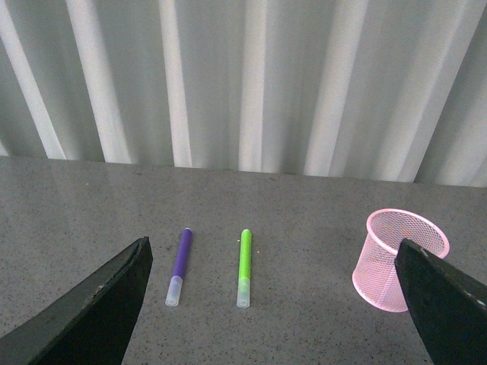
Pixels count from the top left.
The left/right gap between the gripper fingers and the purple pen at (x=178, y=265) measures 9.9 centimetres to the left.
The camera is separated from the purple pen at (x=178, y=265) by 42.1 centimetres.
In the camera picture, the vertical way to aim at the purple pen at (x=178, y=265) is down.
